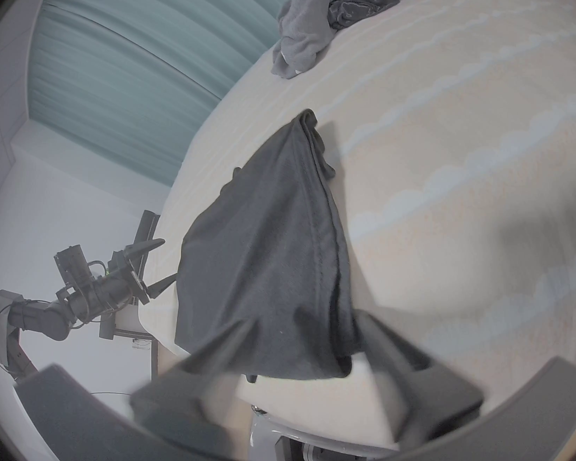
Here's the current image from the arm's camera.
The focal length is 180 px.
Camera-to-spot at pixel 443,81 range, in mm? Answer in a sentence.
The distance from the camera to the spot at pixel 443,81 is 86mm.

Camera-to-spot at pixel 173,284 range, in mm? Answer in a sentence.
The distance from the camera to the spot at pixel 173,284 is 376mm.

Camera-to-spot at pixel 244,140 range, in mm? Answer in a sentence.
The distance from the camera to the spot at pixel 244,140 is 330mm.

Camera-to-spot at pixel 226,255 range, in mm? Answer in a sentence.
The distance from the camera to the spot at pixel 226,255 is 215mm.

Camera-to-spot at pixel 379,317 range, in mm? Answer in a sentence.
The distance from the camera to the spot at pixel 379,317 is 86mm.

